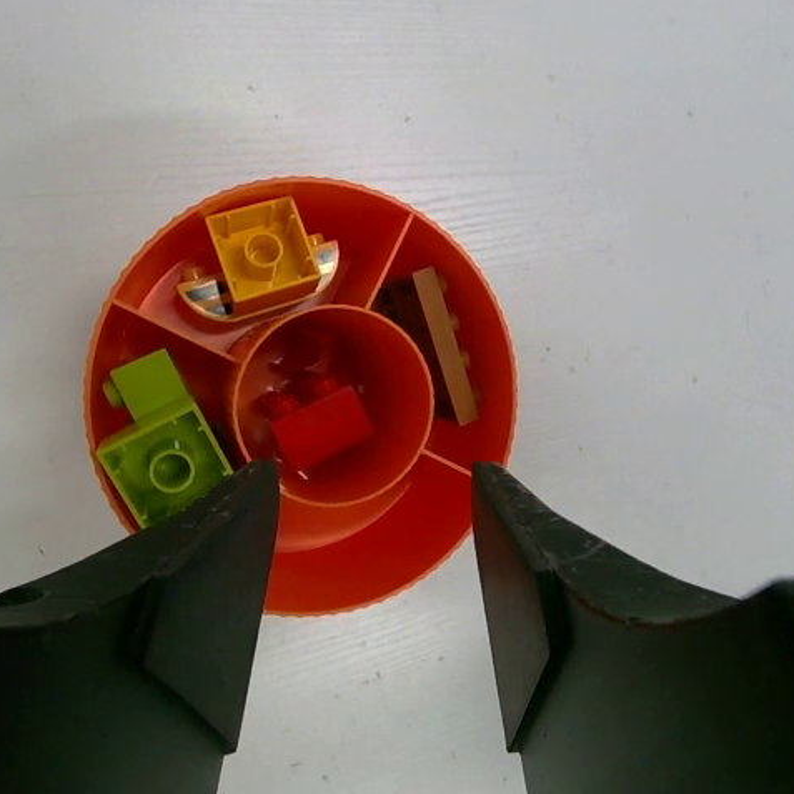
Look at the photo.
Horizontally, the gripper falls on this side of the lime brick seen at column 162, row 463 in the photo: right
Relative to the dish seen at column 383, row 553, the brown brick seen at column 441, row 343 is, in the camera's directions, 2 centimeters to the right, 8 centimeters up and 1 centimeter back.
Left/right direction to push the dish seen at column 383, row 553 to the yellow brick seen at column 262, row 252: left.
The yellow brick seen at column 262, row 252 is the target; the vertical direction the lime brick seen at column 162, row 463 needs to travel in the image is up.
